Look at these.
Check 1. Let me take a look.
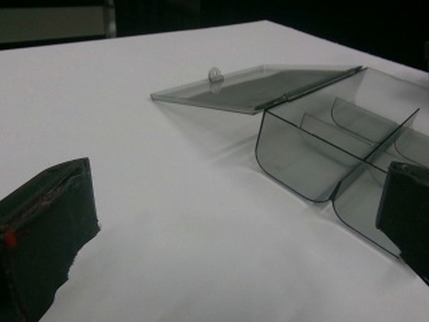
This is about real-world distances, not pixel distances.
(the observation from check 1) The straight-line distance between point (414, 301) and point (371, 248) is 3.1 cm.
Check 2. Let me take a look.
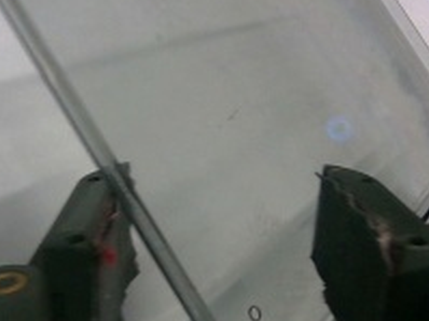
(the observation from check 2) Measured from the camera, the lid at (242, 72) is 20.4 cm away.
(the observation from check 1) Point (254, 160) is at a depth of 21.9 cm.
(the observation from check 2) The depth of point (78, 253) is 6.8 cm.
